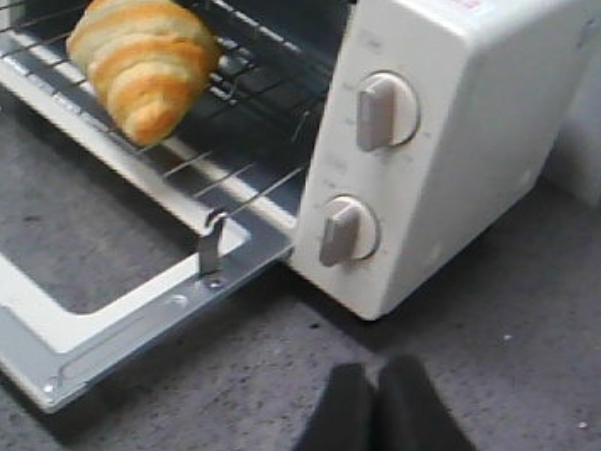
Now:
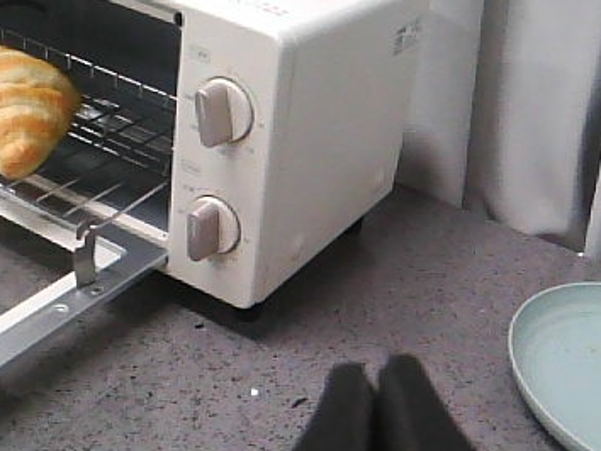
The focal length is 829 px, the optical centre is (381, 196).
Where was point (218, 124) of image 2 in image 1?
[379, 127]
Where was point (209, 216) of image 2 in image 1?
[349, 220]
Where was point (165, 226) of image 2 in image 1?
[294, 211]
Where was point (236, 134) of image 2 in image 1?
[396, 139]
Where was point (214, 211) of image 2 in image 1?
[355, 215]
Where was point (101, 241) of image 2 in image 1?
[227, 224]
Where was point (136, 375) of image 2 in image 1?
[247, 378]
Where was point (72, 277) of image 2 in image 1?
[193, 261]
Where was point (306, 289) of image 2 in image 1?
[430, 291]
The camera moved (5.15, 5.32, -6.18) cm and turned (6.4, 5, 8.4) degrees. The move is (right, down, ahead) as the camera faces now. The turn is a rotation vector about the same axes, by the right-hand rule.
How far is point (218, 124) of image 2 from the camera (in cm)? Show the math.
In image 1: (379, 127)
Lens distortion: small
Corrected for the turn = (379, 127) rotated by (-6.4, -5, -8.4) degrees = (303, 226)
Shift in y = 226 - 124 = 102 px
Pixels from centre = 226 - 196 = 30 px
Depth = (focal length × move down - pixels from centre × move ahead) / shift = (829 × 5.32 - 30 × (-6.18)) / 102 = (4410.28 - (-185.4)) / 102 = 4595.68 / 102 = 45.1 cm
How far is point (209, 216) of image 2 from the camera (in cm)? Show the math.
In image 1: (349, 220)
Lens distortion: small
Corrected for the turn = (349, 220) rotated by (-6.4, -5, -8.4) degrees = (286, 323)
Shift in y = 323 - 216 = 107 px
Pixels from centre = 323 - 196 = 127 px
Depth = (focal length × move down - pixels from centre × move ahead) / shift = (829 × 5.32 - 127 × (-6.18)) / 107 = (4410.28 - (-784.86)) / 107 = 5195.14 / 107 = 48.6 cm
